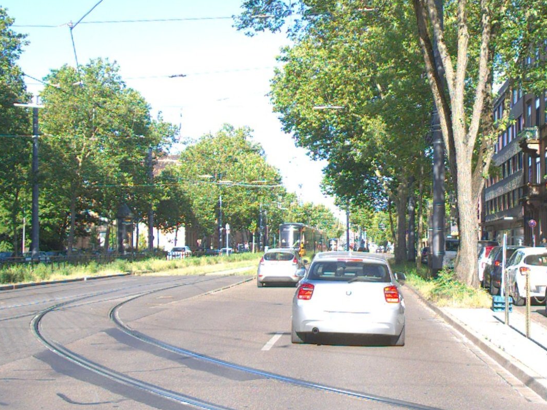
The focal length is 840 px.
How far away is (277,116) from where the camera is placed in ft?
191

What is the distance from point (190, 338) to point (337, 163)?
63303 mm

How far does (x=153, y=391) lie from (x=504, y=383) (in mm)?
3694

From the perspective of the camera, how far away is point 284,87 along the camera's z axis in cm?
5266

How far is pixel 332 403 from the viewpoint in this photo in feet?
25.5

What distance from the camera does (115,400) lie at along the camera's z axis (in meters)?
8.13

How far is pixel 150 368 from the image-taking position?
399 inches

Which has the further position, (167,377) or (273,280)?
(273,280)

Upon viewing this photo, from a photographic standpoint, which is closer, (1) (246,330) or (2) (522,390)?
(2) (522,390)

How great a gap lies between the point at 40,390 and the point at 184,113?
2596 cm

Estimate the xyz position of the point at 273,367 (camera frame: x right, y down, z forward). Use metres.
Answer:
(0.00, 1.86, 10.05)

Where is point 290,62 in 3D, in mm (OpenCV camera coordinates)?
(1030, -8050, 50139)

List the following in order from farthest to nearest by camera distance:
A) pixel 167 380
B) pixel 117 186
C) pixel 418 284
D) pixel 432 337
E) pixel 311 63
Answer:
pixel 117 186
pixel 311 63
pixel 418 284
pixel 432 337
pixel 167 380

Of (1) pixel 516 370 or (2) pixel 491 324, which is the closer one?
(1) pixel 516 370

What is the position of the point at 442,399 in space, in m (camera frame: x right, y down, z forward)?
(1.61, 1.78, 7.84)

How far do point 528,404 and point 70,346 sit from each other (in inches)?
280

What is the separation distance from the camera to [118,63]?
238 feet

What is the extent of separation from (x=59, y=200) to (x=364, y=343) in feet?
224

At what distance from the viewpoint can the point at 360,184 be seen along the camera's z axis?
7752 cm

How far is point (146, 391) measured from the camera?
28.5 feet

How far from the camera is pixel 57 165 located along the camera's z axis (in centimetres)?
6933

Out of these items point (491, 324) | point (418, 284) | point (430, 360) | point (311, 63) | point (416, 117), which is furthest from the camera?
point (311, 63)

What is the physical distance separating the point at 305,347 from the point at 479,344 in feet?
8.99
